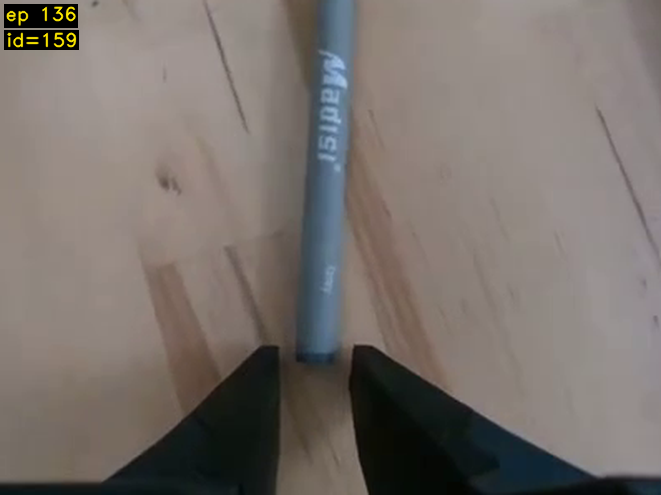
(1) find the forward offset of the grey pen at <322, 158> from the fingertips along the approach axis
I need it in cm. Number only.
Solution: 1.2
